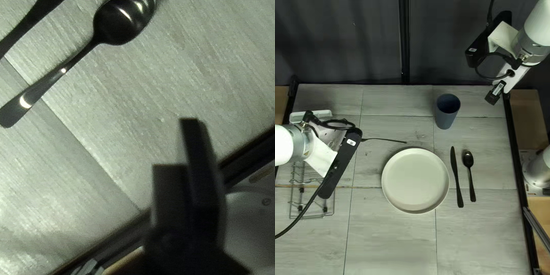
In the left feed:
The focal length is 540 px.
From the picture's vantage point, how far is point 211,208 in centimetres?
11.3

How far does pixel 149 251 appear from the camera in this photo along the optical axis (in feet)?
0.350

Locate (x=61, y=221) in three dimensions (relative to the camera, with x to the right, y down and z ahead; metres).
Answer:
(-0.081, 0.090, 0.583)

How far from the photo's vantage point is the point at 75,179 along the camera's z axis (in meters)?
0.563

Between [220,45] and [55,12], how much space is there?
15.5 centimetres

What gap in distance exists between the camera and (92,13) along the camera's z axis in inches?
19.53

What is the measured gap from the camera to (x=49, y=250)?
1.961 ft

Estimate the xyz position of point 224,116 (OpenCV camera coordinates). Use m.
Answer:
(0.086, -0.021, 0.539)

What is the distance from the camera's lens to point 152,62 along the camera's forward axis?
51.5cm

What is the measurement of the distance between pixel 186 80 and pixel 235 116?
0.062m

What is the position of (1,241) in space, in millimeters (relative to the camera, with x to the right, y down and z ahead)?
(-148, 113, 592)

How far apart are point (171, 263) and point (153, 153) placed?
1.478ft

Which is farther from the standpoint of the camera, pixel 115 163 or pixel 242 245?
pixel 115 163

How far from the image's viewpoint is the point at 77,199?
22.57 inches

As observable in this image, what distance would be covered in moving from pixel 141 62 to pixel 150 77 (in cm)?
1.7

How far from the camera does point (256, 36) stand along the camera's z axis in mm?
507

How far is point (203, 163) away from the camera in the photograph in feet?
0.413

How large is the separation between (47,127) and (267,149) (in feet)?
0.719

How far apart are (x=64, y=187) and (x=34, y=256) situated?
95 millimetres
